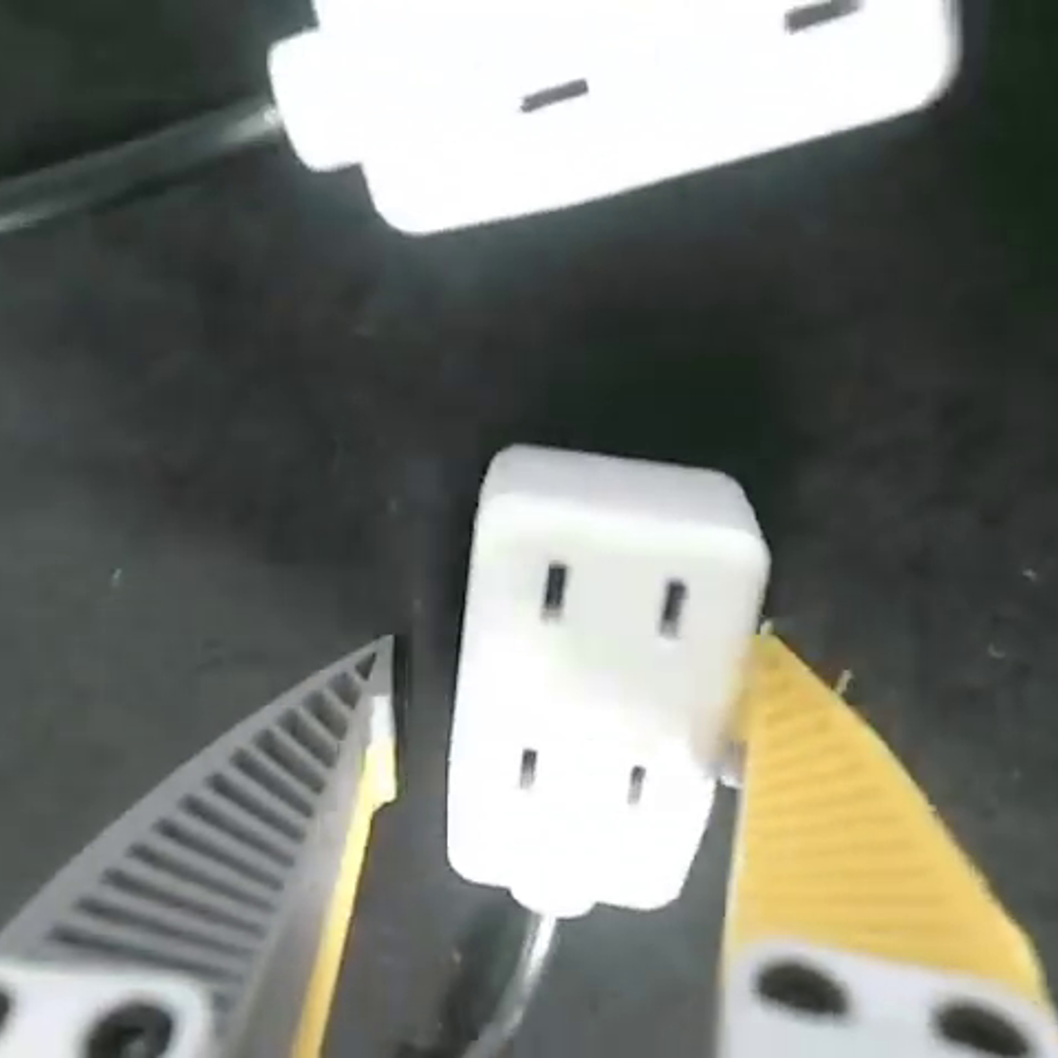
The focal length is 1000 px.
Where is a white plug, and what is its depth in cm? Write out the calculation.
Position in the image: (618, 571)
Edges: (458, 669), (729, 705)
Size in pixels = √((729 - 458)² + (705 - 669)²) = 273 px
Physical size ≈ 3.1 cm
Distance from the camera = focal length · physical size / size in pixels = 1000 · 3.1 / 273 = 11.4 cm
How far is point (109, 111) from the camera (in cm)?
10.9
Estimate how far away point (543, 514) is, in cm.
10.6
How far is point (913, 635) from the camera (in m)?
0.122
